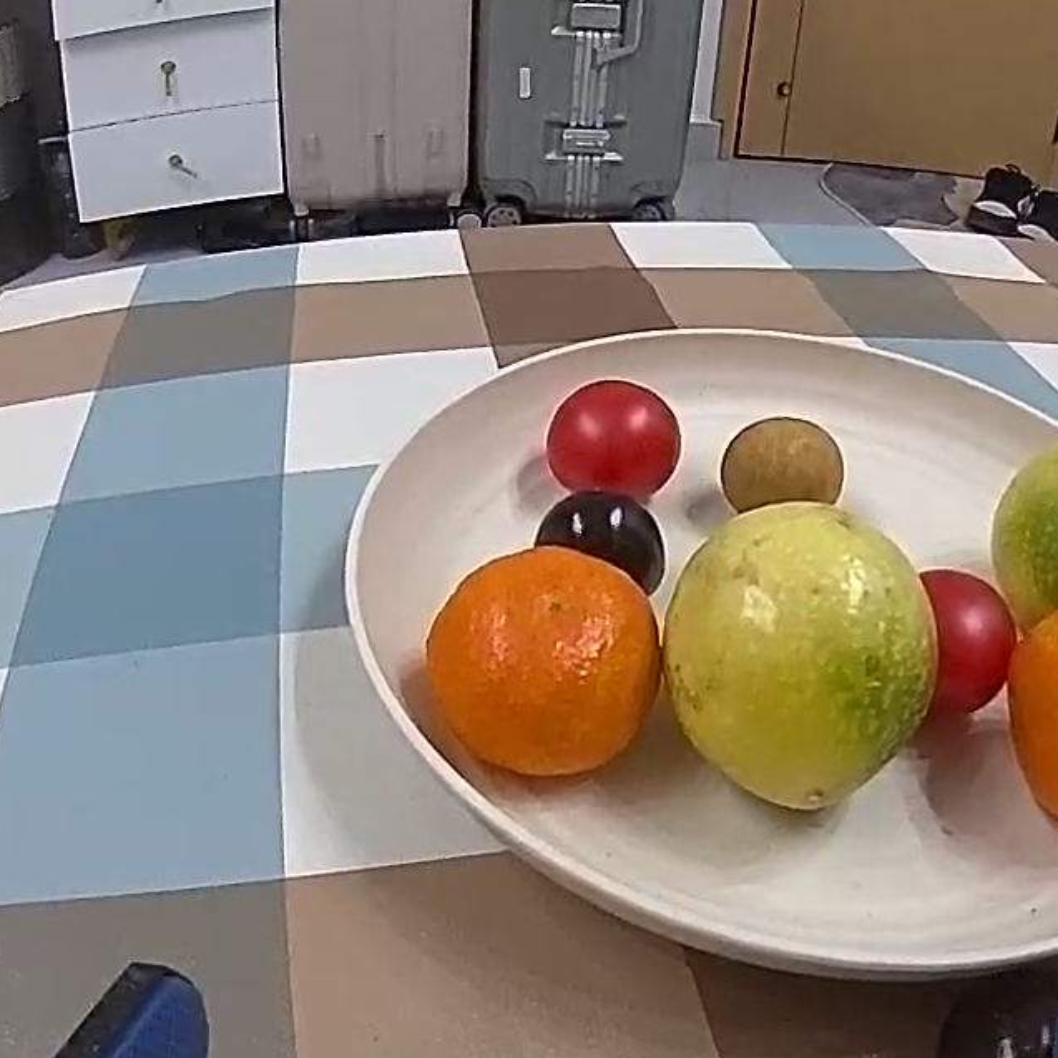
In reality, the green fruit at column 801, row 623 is 2.2 inches wide.
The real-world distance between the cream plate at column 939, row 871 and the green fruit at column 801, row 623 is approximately 2.7 inches.
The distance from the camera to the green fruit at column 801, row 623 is 7.4 inches.
